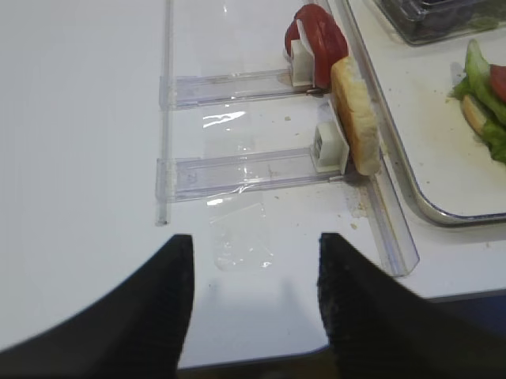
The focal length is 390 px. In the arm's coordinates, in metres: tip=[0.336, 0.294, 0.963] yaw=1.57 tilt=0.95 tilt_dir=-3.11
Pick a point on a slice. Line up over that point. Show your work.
Slice: pixel (353, 106)
Where the gripper would land: (265, 347)
Error right in the picture ≈ 0.063 m
Error up in the picture ≈ 0.132 m
Picture right, in the arm's axes = (cos(yaw), sin(yaw)) = (cos(1.57), sin(1.57)) = (0.001, 1.000)
Picture up, in the arm's axes = (-sin(yaw), cos(yaw)) = (-1.000, 0.001)
Move = error right · picture right + error up · picture up = 0.063 · (0.001, 1.000) + 0.132 · (-1.000, 0.001) = (-0.132, 0.063) m
New position = tip + move = (0.336, 0.294) + (-0.132, 0.063) = (0.204, 0.357) m
Length of the move = √((-0.132)² + 0.063²) = 0.146 m
Lined up already (within 0.02 m)? 0.146 ≥ 0.02, so no
